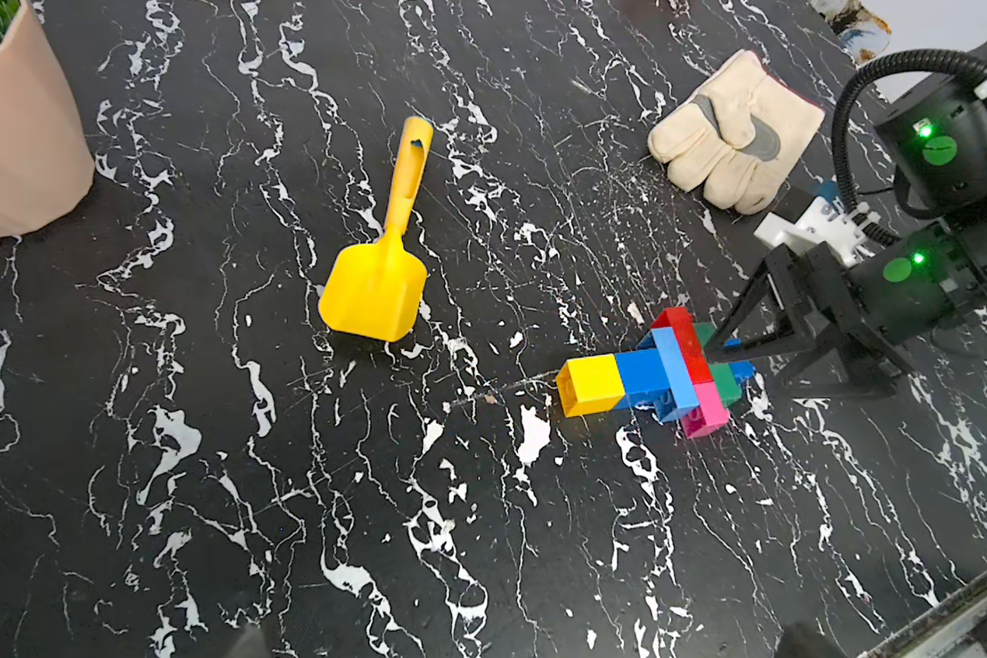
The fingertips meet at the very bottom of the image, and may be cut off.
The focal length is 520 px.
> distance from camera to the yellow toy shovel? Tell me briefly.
The camera is 15 inches from the yellow toy shovel.
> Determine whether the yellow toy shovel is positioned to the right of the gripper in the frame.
Nope
